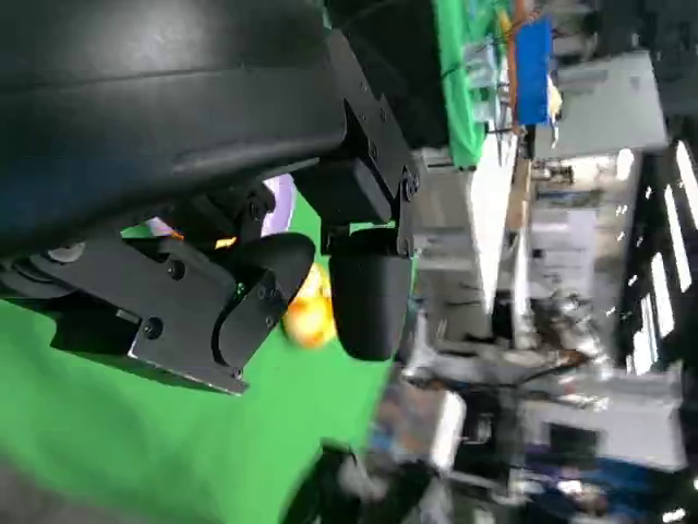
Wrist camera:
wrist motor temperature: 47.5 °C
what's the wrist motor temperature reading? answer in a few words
47.5 °C
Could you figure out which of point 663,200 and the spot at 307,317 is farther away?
Point 663,200.
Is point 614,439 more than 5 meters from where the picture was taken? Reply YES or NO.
NO.
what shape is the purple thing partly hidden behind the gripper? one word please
round
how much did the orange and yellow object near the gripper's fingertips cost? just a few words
can't tell from the photo
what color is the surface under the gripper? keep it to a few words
bright green
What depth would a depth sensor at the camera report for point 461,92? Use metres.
1.01 meters.
